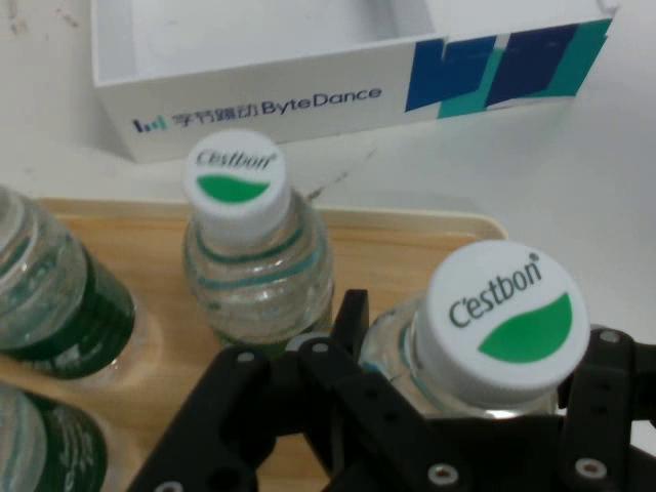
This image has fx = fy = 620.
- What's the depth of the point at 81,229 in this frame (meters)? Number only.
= 0.385
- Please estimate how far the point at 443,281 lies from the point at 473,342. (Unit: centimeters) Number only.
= 1.5
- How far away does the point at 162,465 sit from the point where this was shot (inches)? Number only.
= 4.1
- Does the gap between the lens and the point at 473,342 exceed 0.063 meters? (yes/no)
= Yes.
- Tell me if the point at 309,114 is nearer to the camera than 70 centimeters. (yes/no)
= Yes.
